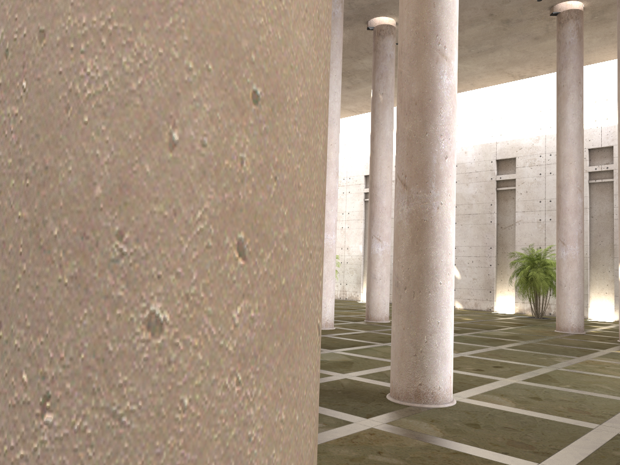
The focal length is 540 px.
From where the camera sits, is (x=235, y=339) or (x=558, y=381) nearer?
(x=235, y=339)

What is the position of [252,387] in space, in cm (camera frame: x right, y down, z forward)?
(-10, 26, 89)

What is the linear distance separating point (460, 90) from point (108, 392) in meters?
27.0

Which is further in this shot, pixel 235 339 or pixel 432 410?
pixel 432 410

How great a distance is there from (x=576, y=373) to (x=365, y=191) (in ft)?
74.5

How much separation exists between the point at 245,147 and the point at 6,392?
0.51 meters

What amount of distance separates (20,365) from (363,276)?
3100 cm

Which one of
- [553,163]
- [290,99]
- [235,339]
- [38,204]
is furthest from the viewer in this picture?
[553,163]

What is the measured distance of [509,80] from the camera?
80.0 feet

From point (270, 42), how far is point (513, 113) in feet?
89.8

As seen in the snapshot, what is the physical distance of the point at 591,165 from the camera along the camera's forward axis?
23570 mm

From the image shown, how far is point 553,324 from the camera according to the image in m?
19.8

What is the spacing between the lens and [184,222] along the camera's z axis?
2.75 ft

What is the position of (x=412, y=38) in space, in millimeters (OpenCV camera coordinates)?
(1340, -2539, 7089)

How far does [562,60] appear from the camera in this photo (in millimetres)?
17383

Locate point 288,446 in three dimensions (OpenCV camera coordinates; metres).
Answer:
(-0.04, 0.38, 0.96)

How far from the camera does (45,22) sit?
32.3 inches

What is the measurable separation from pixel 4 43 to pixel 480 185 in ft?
90.3

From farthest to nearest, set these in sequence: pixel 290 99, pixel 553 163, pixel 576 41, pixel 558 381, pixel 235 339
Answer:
pixel 553 163 → pixel 576 41 → pixel 558 381 → pixel 290 99 → pixel 235 339

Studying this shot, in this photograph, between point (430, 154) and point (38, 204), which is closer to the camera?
point (38, 204)

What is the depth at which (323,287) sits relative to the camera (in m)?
15.3

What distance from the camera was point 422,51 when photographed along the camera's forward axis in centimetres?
700

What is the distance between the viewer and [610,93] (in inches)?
909
